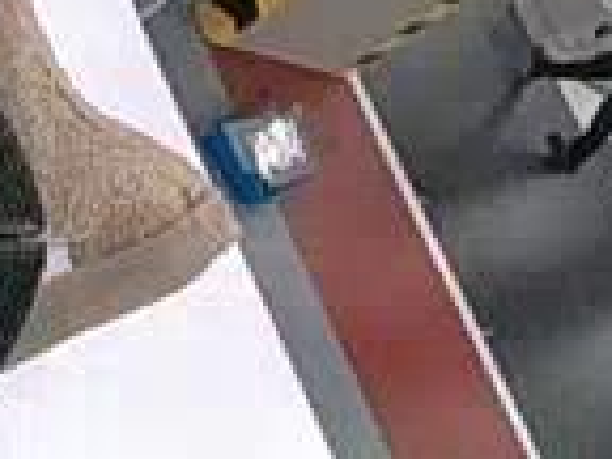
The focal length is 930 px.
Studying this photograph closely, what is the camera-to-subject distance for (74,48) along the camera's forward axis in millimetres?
569

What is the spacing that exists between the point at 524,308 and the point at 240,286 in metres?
3.302

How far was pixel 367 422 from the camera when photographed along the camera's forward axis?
89.18 inches

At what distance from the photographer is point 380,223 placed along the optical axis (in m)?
2.963

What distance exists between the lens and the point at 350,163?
9.839ft

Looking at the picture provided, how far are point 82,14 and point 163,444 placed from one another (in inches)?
11.21

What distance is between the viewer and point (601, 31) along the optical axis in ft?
26.432

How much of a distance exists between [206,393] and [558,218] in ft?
14.962

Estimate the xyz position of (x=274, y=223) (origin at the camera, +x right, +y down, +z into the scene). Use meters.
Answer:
(-0.076, -0.016, 2.355)

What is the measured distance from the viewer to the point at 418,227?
10.568 feet

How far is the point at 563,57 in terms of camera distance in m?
7.186

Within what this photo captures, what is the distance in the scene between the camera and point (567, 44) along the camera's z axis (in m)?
7.174

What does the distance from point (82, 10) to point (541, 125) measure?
5.336m

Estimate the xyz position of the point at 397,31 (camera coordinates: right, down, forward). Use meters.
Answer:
(0.304, -0.646, 3.011)

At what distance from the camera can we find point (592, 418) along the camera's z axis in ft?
12.228

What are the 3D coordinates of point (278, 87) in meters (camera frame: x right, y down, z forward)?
(-0.079, -0.433, 2.825)
